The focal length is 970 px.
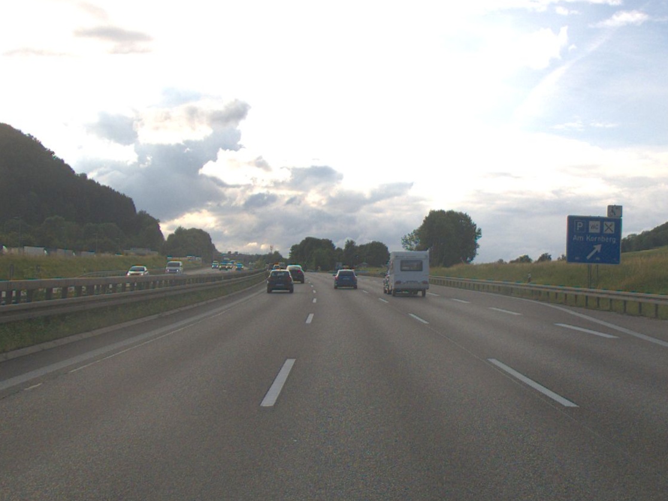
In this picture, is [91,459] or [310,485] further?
[91,459]

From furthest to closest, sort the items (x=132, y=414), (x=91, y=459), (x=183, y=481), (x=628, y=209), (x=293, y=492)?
(x=628, y=209) > (x=132, y=414) > (x=91, y=459) > (x=183, y=481) > (x=293, y=492)

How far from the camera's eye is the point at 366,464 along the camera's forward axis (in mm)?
7659

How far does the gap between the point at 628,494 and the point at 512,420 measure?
3307mm

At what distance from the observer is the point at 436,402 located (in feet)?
36.9

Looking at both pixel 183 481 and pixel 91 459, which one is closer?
pixel 183 481

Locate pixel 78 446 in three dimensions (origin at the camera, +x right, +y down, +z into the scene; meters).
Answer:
(-2.25, 1.64, 8.64)

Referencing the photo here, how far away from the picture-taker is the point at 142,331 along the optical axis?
24.8 m

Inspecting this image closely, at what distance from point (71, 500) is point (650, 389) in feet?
27.1

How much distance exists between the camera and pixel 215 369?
15106mm

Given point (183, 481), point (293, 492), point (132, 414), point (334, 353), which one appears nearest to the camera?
point (293, 492)

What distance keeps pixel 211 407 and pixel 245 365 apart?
16.0 ft

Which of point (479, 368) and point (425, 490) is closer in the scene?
point (425, 490)

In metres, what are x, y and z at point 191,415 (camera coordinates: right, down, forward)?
(-1.51, 1.67, 10.37)

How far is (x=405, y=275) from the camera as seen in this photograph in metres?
54.0

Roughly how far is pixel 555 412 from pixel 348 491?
427cm

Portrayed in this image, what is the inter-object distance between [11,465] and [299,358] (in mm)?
9747

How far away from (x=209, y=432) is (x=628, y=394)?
5.57 metres

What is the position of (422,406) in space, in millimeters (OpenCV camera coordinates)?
(990, 1673, 10823)

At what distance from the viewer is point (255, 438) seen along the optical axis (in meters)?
8.92

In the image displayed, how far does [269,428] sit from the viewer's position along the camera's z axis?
9480 mm

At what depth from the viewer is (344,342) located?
2068 centimetres

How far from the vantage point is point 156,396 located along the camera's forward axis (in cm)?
1207
